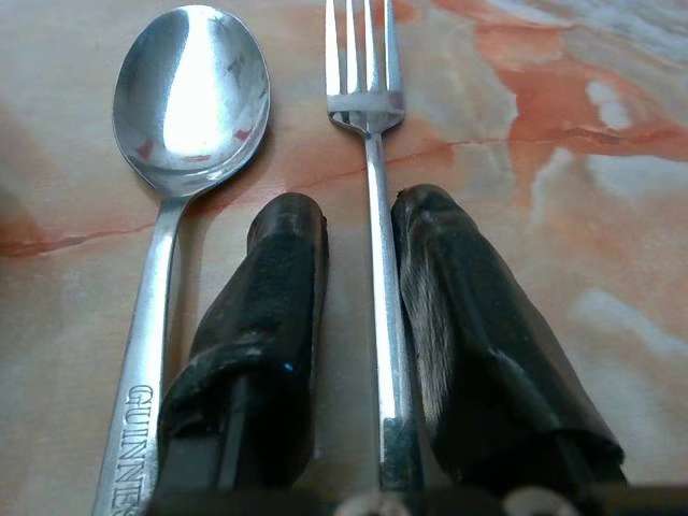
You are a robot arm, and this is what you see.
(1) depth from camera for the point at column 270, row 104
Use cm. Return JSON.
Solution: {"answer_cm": 12.9}
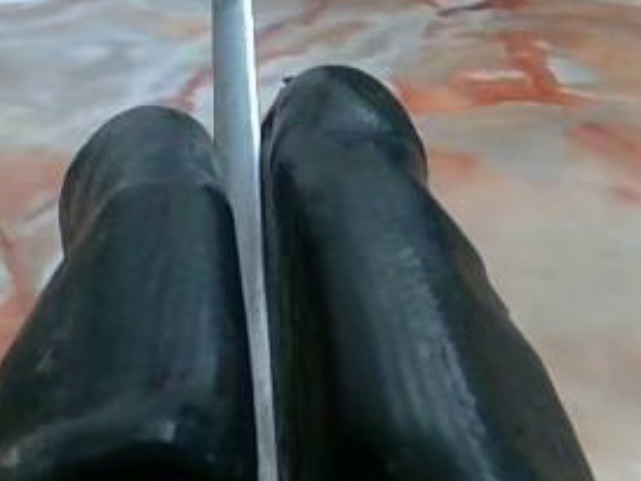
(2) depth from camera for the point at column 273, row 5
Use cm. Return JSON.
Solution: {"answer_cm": 55.1}
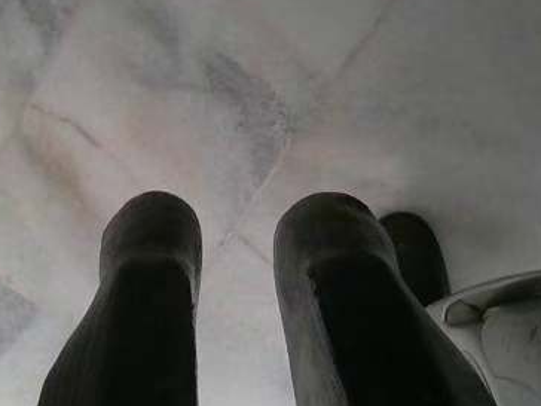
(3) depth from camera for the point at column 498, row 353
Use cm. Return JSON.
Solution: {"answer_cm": 30.9}
